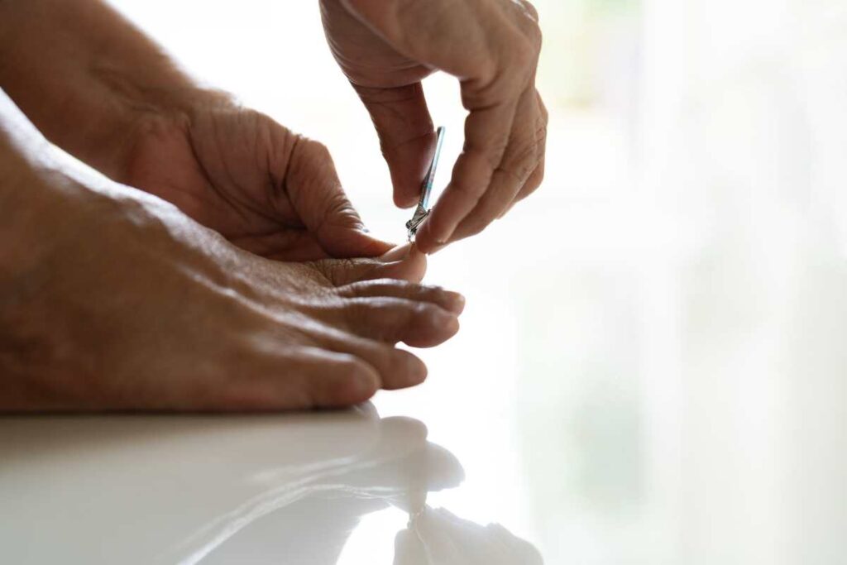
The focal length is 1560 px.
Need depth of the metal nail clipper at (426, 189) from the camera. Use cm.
64.3 centimetres
